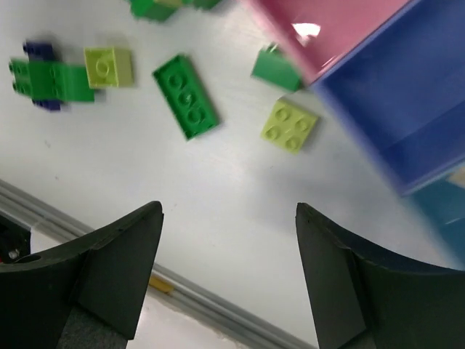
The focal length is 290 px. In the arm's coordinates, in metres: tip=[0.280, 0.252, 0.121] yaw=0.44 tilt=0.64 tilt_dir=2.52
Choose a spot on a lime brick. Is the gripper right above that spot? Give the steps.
Lime brick: at (289, 125)
Going straight down, the gripper lands at: (273, 160)
Gap right in the image ≈ 0.014 m
Gap up in the image ≈ 0.033 m
Image right, in the arm's axes = (cos(yaw), sin(yaw)) = (cos(0.44), sin(0.44)) = (0.905, 0.426)
Image up, in the arm's axes = (-sin(yaw), cos(yaw)) = (-0.426, 0.905)
Move = gap right · image right + gap up · image up = 0.014 · (0.905, 0.426) + 0.033 · (-0.426, 0.905) = (-0.001, 0.036) m
Target = tip + move = (0.280, 0.252) + (-0.001, 0.036) = (0.279, 0.288) m
Distance to move = √((-0.001)² + 0.036²) = 0.036 m
Lined up (within 0.02 m)? 0.036 ≥ 0.02, so no
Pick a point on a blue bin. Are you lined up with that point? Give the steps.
Blue bin: at (396, 90)
Going straight down, the gripper lands at: (273, 160)
Gap right in the image ≈ 0.084 m
Gap up in the image ≈ 0.058 m
Image right, in the arm's axes = (cos(yaw), sin(yaw)) = (cos(0.44), sin(0.44)) = (0.905, 0.426)
Image up, in the arm's axes = (-sin(yaw), cos(yaw)) = (-0.426, 0.905)
Move = gap right · image right + gap up · image up = 0.084 · (0.905, 0.426) + 0.058 · (-0.426, 0.905) = (0.051, 0.088) m
Target = tip + move = (0.280, 0.252) + (0.051, 0.088) = (0.331, 0.340) m
Distance to move = √(0.051² + 0.088²) = 0.102 m
Lined up (within 0.02 m)? 0.102 ≥ 0.02, so no
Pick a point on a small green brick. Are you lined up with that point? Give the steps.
Small green brick: at (109, 65)
Going straight down, the gripper lands at: (273, 160)
Gap right in the image ≈ -0.137 m
Gap up in the image ≈ 0.075 m
Image right, in the arm's axes = (cos(yaw), sin(yaw)) = (cos(0.44), sin(0.44)) = (0.905, 0.426)
Image up, in the arm's axes = (-sin(yaw), cos(yaw)) = (-0.426, 0.905)
Move = gap right · image right + gap up · image up = -0.137 · (0.905, 0.426) + 0.075 · (-0.426, 0.905) = (-0.156, 0.010) m
Target = tip + move = (0.280, 0.252) + (-0.156, 0.010) = (0.124, 0.262) m
Distance to move = √((-0.156)² + 0.010²) = 0.156 m
Lined up (within 0.02 m)? 0.156 ≥ 0.02, so no
